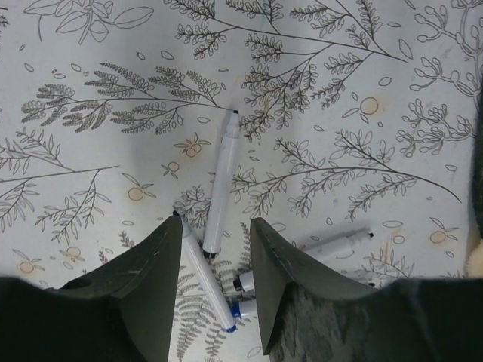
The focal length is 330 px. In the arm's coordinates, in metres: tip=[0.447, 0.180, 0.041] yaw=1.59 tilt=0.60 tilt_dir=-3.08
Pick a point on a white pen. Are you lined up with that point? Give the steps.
White pen: at (226, 162)
Where the gripper would land if lowered vertically: (218, 201)
Error right in the image ≈ 0.005 m
Error up in the image ≈ 0.022 m
Image right, in the arm's axes = (cos(yaw), sin(yaw)) = (cos(1.59), sin(1.59)) = (-0.019, 1.000)
Image up, in the arm's axes = (-sin(yaw), cos(yaw)) = (-1.000, -0.019)
Move = error right · image right + error up · image up = 0.005 · (-0.019, 1.000) + 0.022 · (-1.000, -0.019) = (-0.022, 0.005) m
Target = tip + move = (0.447, 0.180) + (-0.022, 0.005) = (0.425, 0.185) m
Distance to move = √((-0.022)² + 0.005²) = 0.023 m
Lined up (within 0.02 m)? 0.023 ≥ 0.02, so no
